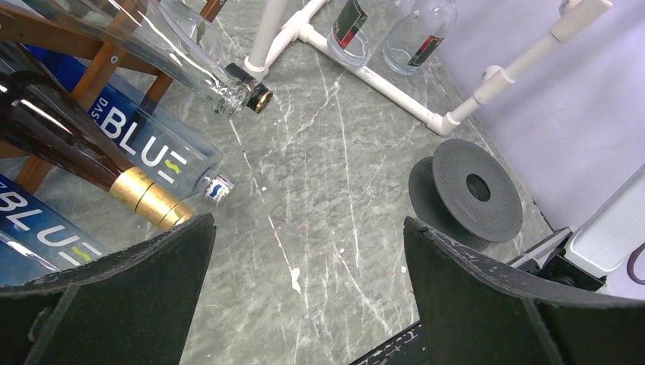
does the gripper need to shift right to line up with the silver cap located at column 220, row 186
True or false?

false

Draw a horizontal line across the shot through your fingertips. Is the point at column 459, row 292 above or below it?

In the shot, the point at column 459, row 292 is below the fingertips.

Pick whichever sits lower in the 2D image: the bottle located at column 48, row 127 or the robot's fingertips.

The robot's fingertips are lower in the 2D image.

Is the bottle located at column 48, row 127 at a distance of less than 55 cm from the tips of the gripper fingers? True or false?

true

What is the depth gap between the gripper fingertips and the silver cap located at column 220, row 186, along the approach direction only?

I'd say 13.8 cm.

